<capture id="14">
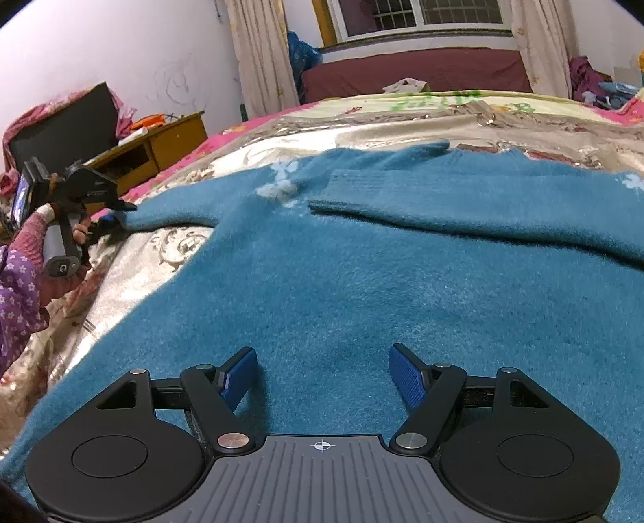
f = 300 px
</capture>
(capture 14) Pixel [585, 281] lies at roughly 13.3 cm from the camera.
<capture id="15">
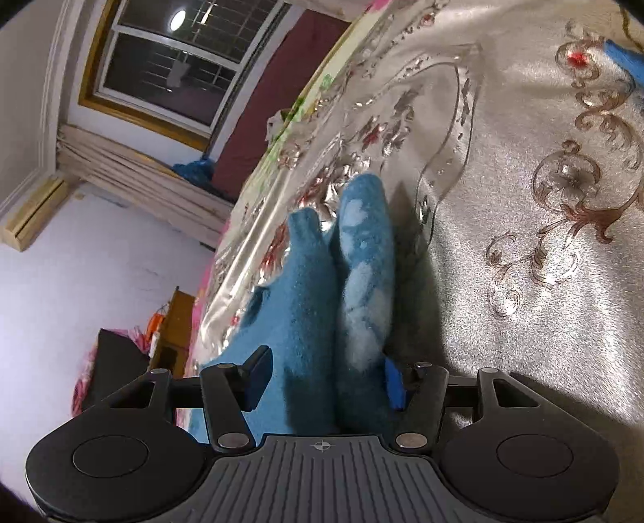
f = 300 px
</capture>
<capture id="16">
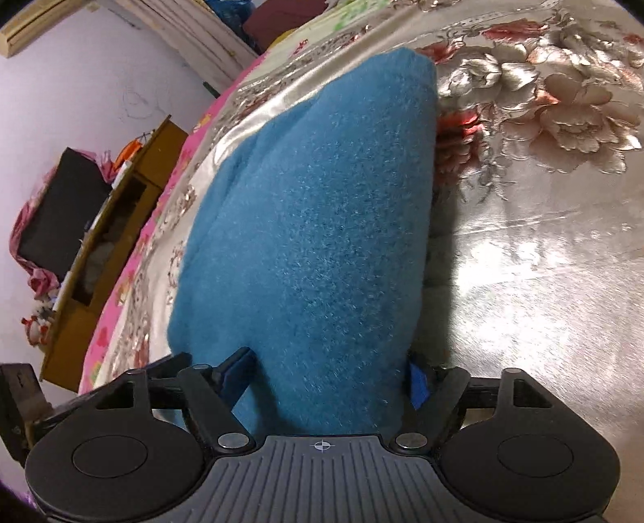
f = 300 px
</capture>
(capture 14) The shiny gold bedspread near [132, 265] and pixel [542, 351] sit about 35.3 cm from each other.
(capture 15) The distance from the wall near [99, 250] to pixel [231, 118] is 149.2 cm.
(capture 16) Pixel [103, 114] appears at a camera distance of 142.1 cm.
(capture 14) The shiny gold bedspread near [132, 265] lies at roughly 28.0 cm from the camera.
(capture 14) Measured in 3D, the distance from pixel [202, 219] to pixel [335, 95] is 201.3 cm.
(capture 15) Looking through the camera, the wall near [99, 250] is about 198.5 cm away.
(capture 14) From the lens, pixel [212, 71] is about 189.0 cm away.
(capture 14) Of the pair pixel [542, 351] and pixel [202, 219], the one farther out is pixel [202, 219].
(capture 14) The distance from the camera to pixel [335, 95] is 195.1 cm.
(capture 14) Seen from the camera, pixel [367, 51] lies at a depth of 180.0 cm.
